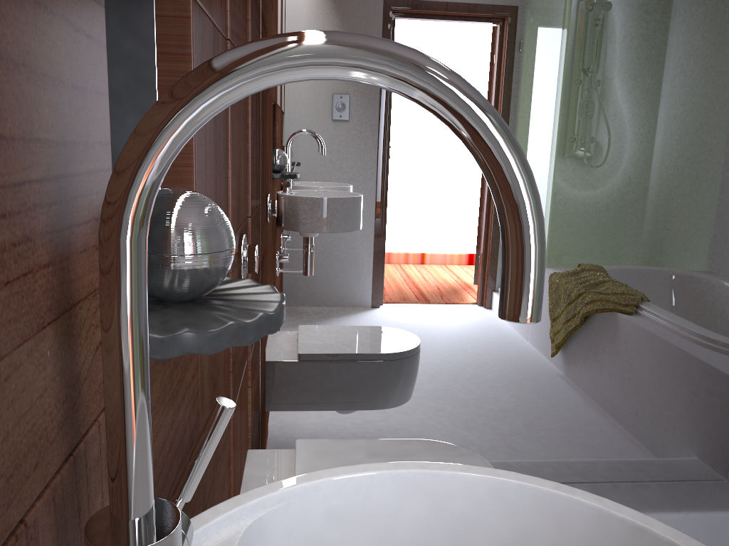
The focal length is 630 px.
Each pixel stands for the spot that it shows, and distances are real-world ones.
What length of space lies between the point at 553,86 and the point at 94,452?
1.56 m

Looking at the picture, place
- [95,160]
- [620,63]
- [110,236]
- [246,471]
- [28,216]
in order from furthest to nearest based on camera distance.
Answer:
[620,63]
[246,471]
[95,160]
[28,216]
[110,236]

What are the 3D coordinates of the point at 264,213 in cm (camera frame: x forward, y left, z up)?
(166, 26, 16)

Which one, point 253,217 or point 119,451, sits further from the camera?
point 253,217

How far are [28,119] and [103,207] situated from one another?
68mm

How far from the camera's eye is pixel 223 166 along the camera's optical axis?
966 mm

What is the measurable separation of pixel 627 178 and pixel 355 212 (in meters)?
0.75

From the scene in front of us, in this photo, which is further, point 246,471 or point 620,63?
point 620,63

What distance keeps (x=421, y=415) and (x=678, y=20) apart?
4.17ft

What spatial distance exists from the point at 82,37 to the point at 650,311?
1785 mm

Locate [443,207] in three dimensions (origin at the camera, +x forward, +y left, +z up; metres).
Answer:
(1.70, -0.21, 0.18)

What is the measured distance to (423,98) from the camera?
0.25 m

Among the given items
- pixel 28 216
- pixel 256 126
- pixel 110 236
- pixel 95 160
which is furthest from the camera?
pixel 256 126

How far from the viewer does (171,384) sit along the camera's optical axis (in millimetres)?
604

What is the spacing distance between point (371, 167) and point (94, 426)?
1345 mm

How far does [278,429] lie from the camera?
1.78 meters

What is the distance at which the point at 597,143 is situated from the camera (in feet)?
5.58

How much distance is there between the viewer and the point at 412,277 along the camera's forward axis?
1730mm

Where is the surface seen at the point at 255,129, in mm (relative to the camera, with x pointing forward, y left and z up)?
(1446, 250, 330)

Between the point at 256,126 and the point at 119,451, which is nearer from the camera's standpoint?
the point at 119,451

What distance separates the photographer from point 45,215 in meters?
0.30

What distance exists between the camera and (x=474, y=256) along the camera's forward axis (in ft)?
5.69

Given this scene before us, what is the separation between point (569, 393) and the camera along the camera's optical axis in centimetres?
185
